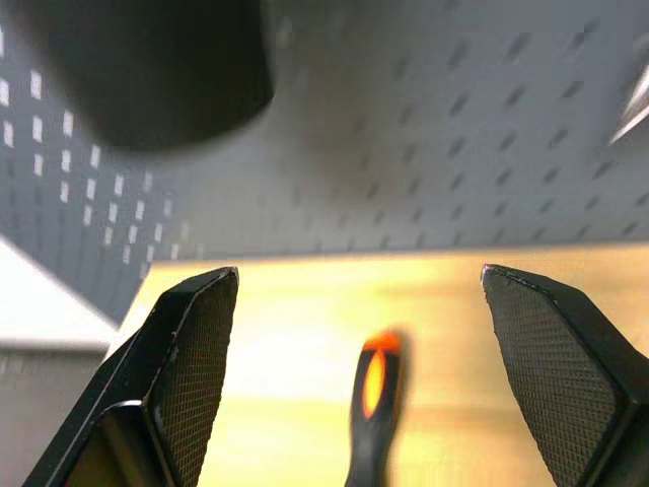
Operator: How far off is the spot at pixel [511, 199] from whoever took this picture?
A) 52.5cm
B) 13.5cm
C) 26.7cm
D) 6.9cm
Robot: C
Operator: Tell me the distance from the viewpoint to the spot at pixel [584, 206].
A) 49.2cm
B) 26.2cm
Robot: B
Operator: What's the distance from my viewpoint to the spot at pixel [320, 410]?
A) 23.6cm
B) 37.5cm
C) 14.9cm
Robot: A
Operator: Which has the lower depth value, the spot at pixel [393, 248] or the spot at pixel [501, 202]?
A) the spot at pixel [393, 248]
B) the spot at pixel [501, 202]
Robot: B
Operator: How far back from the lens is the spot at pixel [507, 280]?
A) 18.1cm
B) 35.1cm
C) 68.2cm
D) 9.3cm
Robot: D
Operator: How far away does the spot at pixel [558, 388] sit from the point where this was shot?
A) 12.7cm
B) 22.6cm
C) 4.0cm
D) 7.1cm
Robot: D
